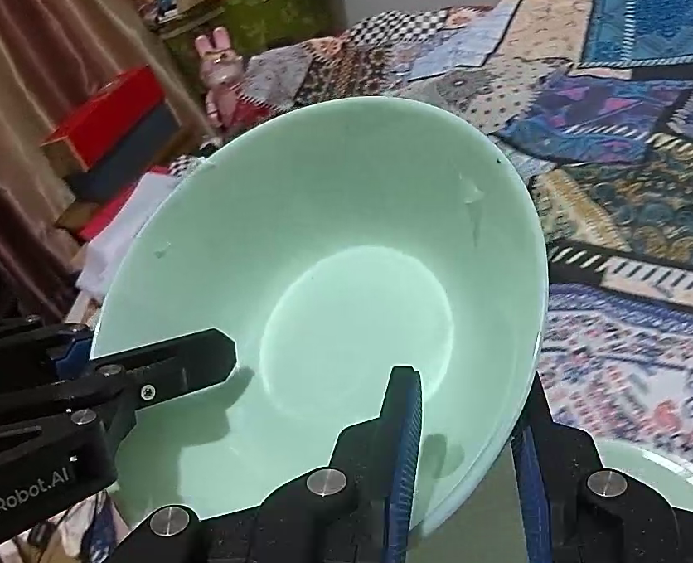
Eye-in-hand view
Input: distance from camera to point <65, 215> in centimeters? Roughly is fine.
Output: 109 cm
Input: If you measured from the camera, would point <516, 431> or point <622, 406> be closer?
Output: point <516, 431>
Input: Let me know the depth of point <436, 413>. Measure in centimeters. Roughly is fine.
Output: 14 cm
